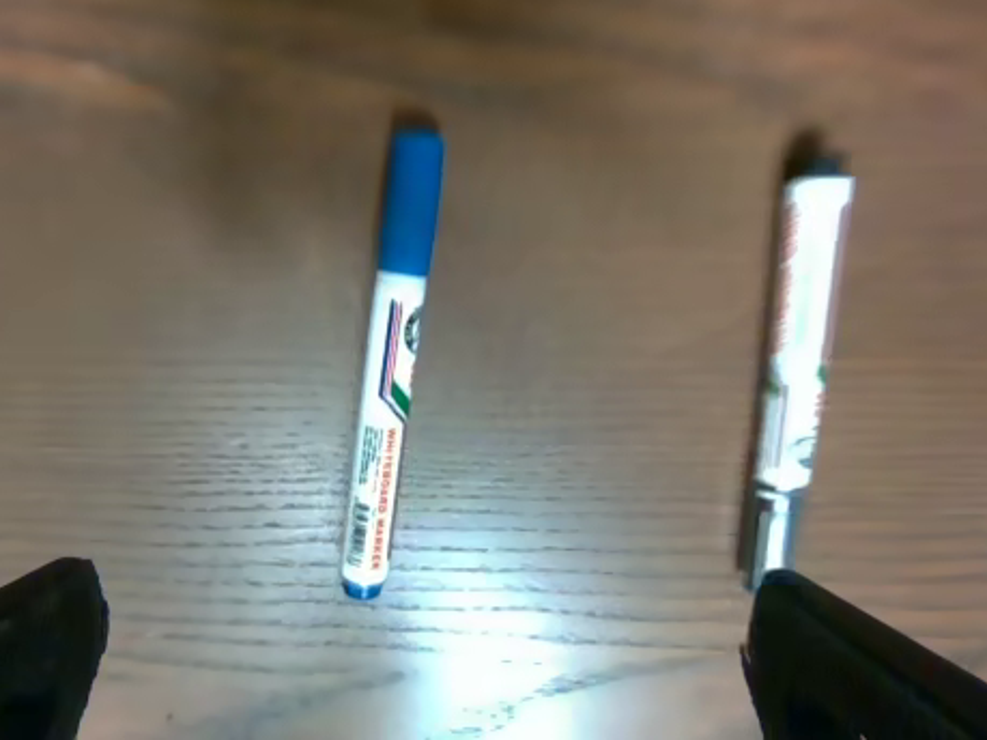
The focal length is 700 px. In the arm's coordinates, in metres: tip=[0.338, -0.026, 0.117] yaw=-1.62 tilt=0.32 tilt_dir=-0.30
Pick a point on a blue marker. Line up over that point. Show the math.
Blue marker: at (385, 375)
Where the gripper would land: (389, 413)
Error right in the picture ≈ -0.001 m
Error up in the picture ≈ 0.012 m
Picture right, in the arm's axes = (cos(yaw), sin(yaw)) = (cos(-1.62), sin(-1.62)) = (-0.049, -0.999)
Picture up, in the arm's axes = (-sin(yaw), cos(yaw)) = (0.999, -0.049)
Move = error right × picture right + error up × picture up = -0.001 × (-0.049, -0.999) + 0.012 × (0.999, -0.049) = (0.012, 0.000) m
New position = tip + move = (0.338, -0.026) + (0.012, 0.000) = (0.350, -0.026) m
Length of the move = √(0.012² + 0.000²) = 0.012 m
Already lined up (within 0.02 m)? 0.012 < 0.02, so yes
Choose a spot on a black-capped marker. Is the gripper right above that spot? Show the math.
Black-capped marker: at (798, 375)
Where the gripper would land: (389, 413)
Error right in the picture ≈ 0.125 m
Error up in the picture ≈ 0.011 m
Picture right, in the arm's axes = (cos(yaw), sin(yaw)) = (cos(-1.62), sin(-1.62)) = (-0.049, -0.999)
Picture up, in the arm's axes = (-sin(yaw), cos(yaw)) = (0.999, -0.049)
Move = error right × picture right + error up × picture up = 0.125 × (-0.049, -0.999) + 0.011 × (0.999, -0.049) = (0.005, -0.125) m
New position = tip + move = (0.338, -0.026) + (0.005, -0.125) = (0.343, -0.151) m
Length of the move = √(0.005² + (-0.125)²) = 0.125 m
Lined up (within 0.02 m)? 0.125 ≥ 0.02, so no
